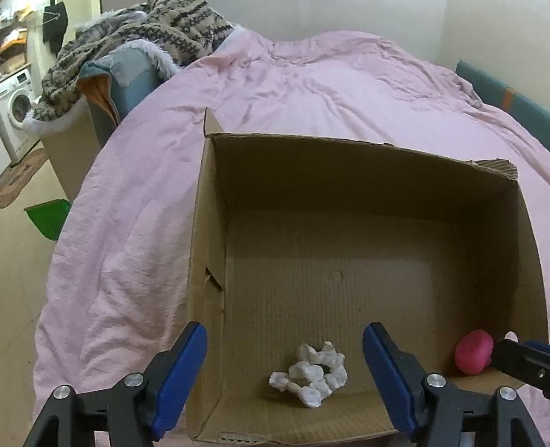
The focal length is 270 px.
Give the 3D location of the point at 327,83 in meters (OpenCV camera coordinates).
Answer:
(0.183, -0.510, 0.875)

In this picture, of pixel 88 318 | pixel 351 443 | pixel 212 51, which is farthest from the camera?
pixel 212 51

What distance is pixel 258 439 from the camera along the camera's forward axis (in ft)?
0.347

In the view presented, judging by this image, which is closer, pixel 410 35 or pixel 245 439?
pixel 245 439

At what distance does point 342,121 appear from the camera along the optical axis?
601 millimetres

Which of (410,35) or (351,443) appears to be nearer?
(351,443)

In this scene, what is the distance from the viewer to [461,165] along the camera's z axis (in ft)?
0.597

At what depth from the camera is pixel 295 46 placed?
3.978 ft

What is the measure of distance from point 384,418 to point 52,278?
1.193ft

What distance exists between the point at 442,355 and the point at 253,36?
148.7 centimetres

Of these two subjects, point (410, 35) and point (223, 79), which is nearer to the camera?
point (223, 79)

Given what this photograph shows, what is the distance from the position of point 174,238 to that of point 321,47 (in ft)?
4.329

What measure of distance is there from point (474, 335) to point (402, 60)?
1.350 meters

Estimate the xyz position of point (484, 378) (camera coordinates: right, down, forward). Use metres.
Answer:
(0.191, 0.134, 0.159)

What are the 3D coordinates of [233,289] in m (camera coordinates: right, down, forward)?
(-0.037, 0.058, 0.234)

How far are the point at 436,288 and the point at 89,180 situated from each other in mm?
462

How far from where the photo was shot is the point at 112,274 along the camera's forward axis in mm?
255

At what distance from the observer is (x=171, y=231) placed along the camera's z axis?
0.302 m

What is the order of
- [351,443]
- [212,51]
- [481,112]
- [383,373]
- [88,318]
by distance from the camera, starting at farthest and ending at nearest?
[481,112] → [212,51] → [88,318] → [351,443] → [383,373]

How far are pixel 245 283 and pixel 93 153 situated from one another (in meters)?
0.637

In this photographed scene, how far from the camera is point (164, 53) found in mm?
497

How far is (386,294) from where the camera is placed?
23.7 cm

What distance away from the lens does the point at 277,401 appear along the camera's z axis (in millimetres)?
183
